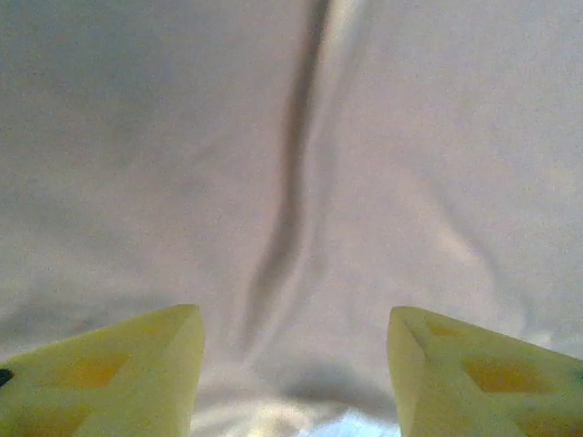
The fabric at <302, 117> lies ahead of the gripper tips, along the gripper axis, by 3 inches.
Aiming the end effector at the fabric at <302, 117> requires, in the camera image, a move up.
